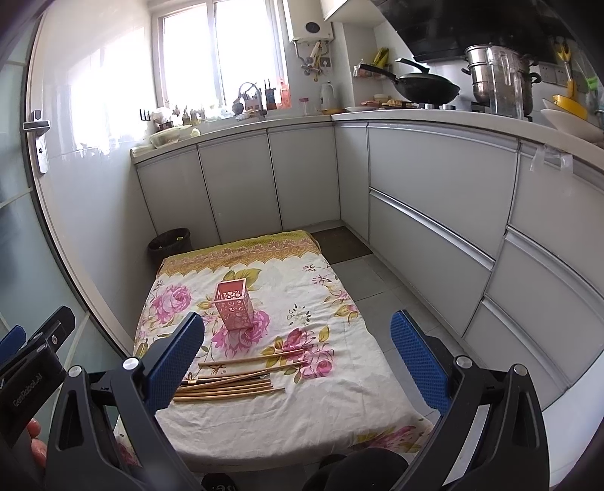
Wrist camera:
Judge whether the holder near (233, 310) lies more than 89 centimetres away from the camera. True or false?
false
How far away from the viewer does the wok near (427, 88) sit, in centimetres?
Roughly 69.4 centimetres.
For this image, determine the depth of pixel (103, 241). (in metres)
Estimated at 0.699 metres.
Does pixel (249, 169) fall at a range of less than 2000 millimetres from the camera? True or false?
true
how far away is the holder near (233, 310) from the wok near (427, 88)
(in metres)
Approximately 1.090 metres.
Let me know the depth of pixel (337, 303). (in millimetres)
Close to 582 millimetres.
